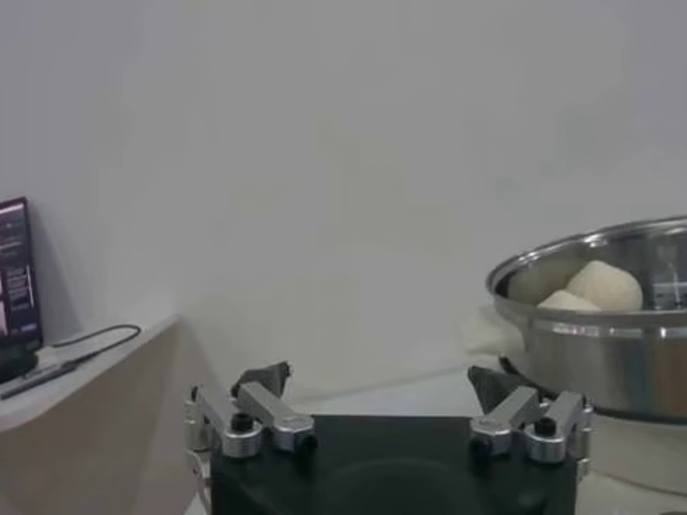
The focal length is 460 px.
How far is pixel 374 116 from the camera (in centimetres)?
71.9

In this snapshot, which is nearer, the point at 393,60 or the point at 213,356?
the point at 393,60

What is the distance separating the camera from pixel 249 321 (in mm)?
792

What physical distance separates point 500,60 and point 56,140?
0.75 m

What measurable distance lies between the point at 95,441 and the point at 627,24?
3.698 ft

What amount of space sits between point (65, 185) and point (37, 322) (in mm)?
238

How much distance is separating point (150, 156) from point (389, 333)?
0.50 metres

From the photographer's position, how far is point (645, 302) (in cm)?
46.0

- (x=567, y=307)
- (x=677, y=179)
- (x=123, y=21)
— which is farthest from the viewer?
(x=123, y=21)

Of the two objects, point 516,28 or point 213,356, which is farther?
point 213,356

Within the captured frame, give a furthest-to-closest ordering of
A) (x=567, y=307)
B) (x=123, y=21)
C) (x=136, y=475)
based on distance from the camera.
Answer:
1. (x=136, y=475)
2. (x=123, y=21)
3. (x=567, y=307)

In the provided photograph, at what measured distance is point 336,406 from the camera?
0.74 meters

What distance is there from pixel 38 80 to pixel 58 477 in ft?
2.39

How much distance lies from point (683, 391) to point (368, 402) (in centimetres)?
50.7

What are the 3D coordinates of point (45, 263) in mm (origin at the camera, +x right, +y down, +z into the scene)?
(-531, 11, 837)

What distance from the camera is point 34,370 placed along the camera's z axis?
59.8 centimetres

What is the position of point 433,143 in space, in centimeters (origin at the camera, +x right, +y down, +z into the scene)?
(13.9, -17.6, 71.0)

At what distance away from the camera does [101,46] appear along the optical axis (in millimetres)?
777

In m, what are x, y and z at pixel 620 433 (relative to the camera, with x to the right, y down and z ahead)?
(0.186, 0.118, 0.298)

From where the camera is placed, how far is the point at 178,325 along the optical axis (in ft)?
2.67

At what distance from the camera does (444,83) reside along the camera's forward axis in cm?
69.7

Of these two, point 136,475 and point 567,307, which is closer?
point 567,307

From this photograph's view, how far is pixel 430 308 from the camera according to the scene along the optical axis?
0.74 meters
